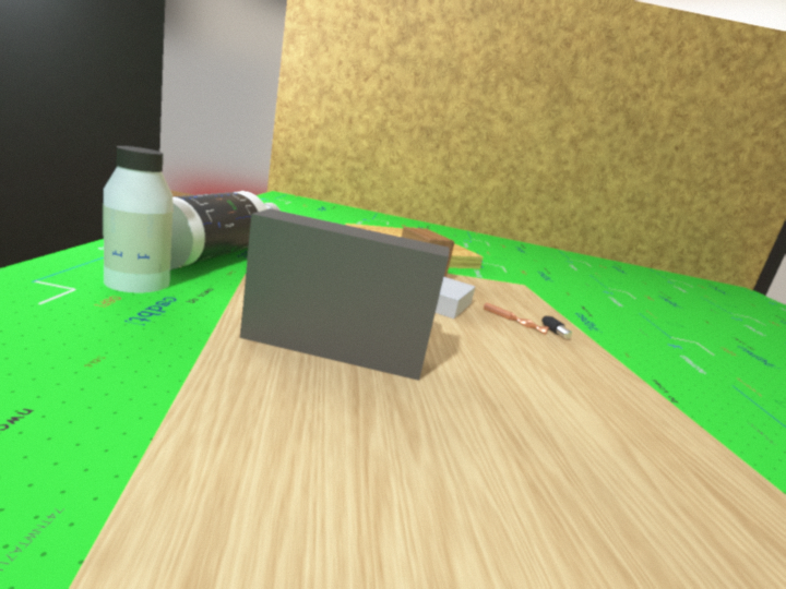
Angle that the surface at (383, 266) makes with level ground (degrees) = 90
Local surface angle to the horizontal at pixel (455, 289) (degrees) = 0
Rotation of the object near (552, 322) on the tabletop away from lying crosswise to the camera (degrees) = 71
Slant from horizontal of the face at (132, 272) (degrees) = 89
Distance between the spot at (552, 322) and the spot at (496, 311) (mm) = 54
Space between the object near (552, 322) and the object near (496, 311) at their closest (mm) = 7
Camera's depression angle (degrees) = 18
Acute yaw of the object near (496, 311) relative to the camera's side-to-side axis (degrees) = 40
